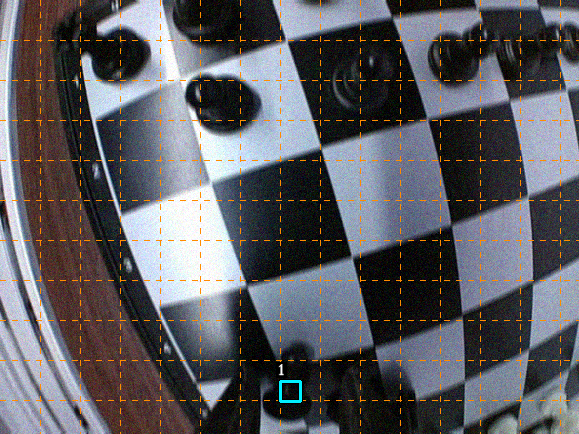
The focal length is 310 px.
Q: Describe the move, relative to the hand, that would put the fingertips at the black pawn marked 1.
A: Left: 0.3 cm / down: 0.2 cm / back: 0.4 cm
